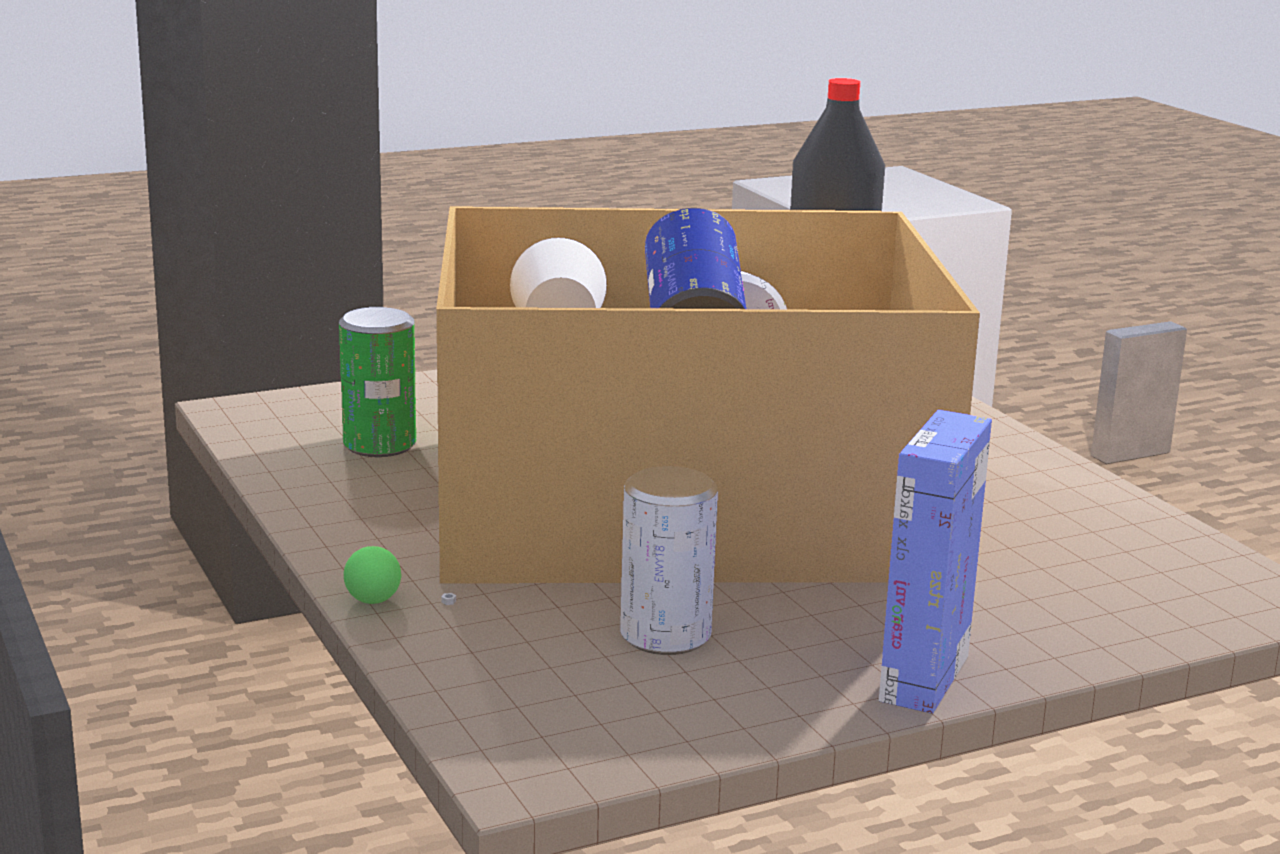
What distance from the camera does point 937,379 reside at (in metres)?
1.398

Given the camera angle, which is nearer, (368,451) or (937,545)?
(937,545)

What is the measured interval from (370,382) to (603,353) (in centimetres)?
33.9

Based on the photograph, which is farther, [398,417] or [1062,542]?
[398,417]

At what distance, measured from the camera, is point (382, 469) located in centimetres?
164.3

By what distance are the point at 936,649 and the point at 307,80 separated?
70.74 inches

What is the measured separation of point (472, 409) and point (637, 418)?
0.123m

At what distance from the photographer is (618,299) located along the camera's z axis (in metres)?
1.669

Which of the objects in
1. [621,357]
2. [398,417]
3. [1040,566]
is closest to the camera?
[621,357]

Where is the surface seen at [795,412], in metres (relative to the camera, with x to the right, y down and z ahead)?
(0.117, -0.011, 1.401)

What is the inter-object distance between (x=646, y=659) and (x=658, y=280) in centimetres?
30.3

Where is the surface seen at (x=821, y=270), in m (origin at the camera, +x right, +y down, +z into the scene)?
(0.162, -0.140, 1.671)

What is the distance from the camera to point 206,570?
124.72 inches

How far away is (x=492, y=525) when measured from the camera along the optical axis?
4.653 feet

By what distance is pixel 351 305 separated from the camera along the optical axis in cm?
291.9

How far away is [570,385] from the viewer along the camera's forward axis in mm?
1382

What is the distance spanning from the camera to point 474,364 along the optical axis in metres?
1.371
